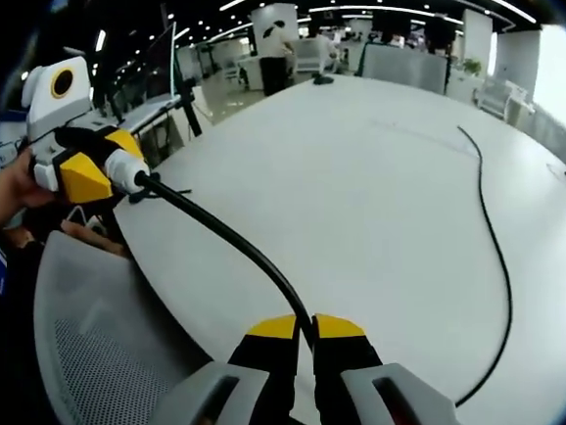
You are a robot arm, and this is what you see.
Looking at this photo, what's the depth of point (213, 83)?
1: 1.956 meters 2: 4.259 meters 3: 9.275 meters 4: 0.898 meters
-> 2
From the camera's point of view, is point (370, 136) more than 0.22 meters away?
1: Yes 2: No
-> 1
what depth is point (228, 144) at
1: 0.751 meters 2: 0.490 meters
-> 2
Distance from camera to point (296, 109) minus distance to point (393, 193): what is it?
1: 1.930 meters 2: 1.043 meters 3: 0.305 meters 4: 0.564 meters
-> 3
